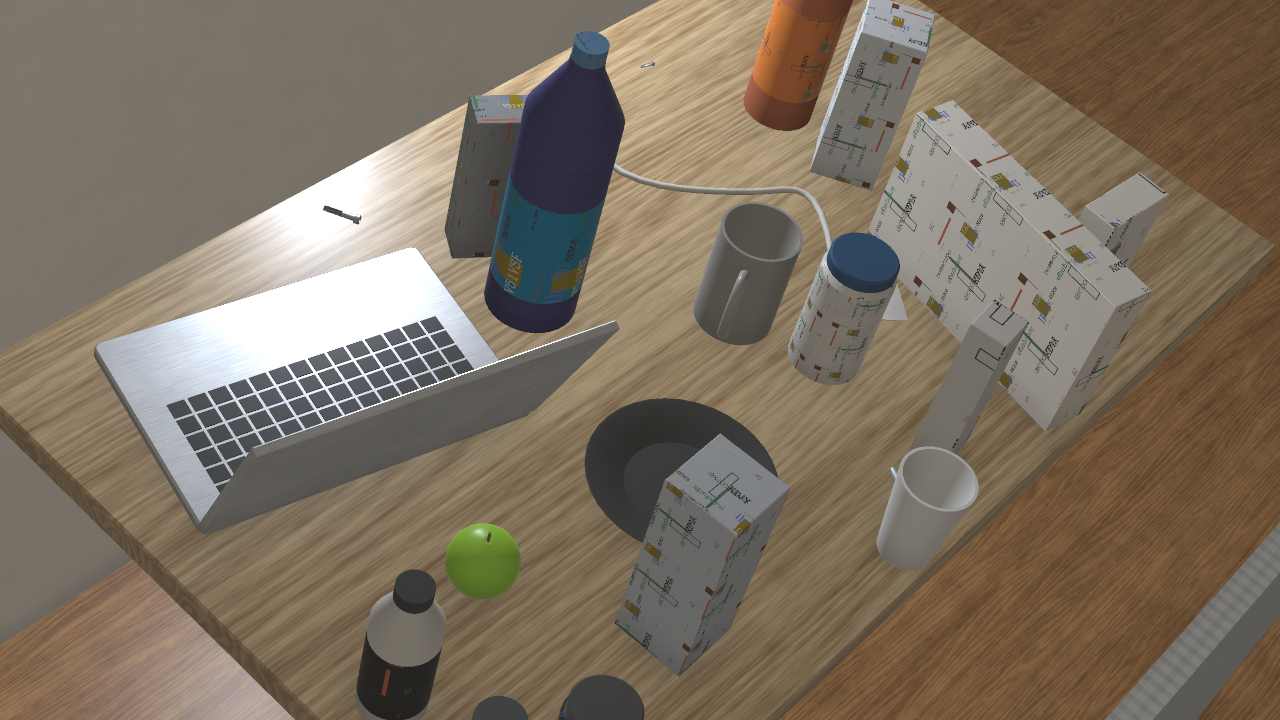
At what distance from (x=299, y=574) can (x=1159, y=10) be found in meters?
2.490

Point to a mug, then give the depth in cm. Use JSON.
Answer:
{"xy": [743, 279], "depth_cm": 174.7}

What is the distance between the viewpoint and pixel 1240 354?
9.718 ft

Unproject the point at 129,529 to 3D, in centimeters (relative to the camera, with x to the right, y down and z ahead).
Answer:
(-41.2, 13.7, 154.9)

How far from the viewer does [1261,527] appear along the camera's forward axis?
272.6 cm

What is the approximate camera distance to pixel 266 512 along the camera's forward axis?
5.200 ft

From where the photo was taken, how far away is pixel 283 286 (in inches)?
68.60

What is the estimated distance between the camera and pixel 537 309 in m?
1.761

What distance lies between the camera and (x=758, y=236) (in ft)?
5.992

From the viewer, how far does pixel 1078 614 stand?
8.363ft

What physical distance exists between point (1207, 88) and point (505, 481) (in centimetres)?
216.9

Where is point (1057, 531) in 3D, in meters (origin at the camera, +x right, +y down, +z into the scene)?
(0.574, 0.236, 2.640)

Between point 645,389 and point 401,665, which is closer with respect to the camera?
point 401,665

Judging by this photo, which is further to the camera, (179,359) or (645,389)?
(645,389)

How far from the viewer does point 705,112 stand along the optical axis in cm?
205.1

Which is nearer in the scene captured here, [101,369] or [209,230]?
[101,369]

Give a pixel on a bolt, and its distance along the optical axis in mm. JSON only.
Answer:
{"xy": [343, 214], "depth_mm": 1827}

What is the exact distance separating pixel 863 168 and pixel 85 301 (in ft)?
2.629

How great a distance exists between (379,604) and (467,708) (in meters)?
0.143
